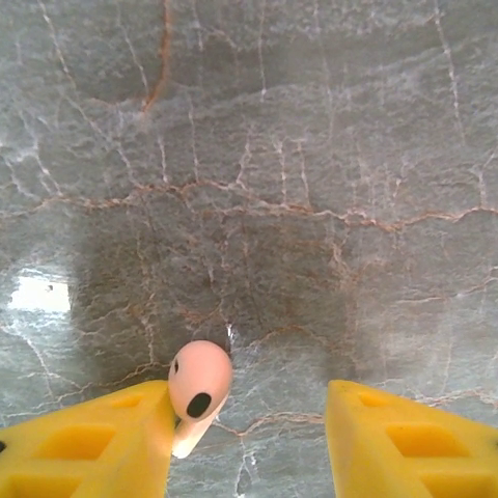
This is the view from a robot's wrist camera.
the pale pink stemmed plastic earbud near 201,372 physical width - 12 millimetres
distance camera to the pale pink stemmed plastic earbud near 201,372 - 86 millimetres
